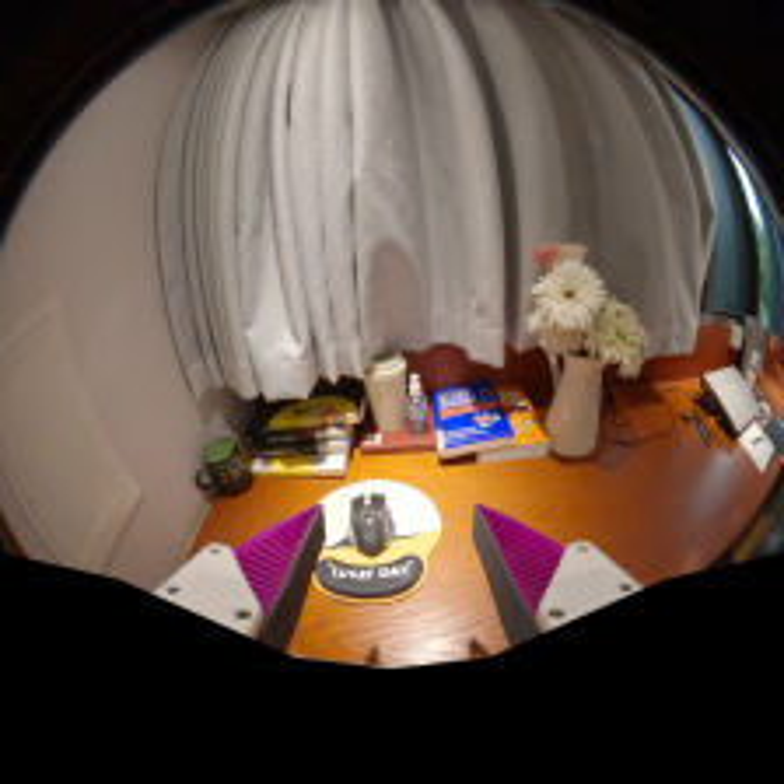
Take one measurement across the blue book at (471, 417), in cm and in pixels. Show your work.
True span ~ 13.8 cm
Edge pixels: (437, 424), (502, 411)
Apparent span = sqrt((502 - 437)**2 + (424 - 411)**2) = 66 px
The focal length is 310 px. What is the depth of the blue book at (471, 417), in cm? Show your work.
Distance from the camera = focal length * true span / apparent span = 310 * 13.8 / 66 = 64.8 cm
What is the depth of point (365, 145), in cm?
35.3
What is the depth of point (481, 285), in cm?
46.4
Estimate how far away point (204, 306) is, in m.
0.49
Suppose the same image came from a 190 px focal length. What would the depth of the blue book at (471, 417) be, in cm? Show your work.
Distance from the camera = focal length * true span / apparent span = 190 * 13.8 / 66 = 39.7 cm
